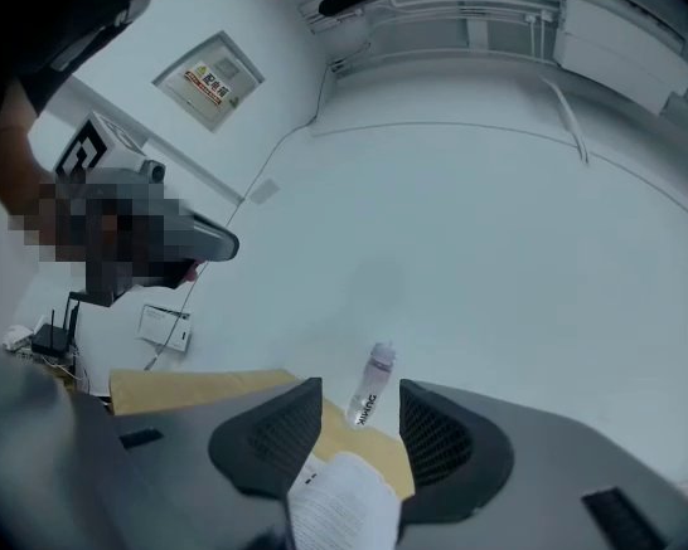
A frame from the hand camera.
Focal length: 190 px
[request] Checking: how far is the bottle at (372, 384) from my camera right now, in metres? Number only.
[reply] 0.529
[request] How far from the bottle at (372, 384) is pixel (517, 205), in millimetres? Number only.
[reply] 835
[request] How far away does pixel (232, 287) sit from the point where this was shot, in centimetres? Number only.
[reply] 108.9
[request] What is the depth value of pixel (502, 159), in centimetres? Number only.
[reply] 61.5
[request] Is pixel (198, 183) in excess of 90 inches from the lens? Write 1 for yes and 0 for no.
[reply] 0
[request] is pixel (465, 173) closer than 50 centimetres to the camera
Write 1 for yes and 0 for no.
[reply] 0
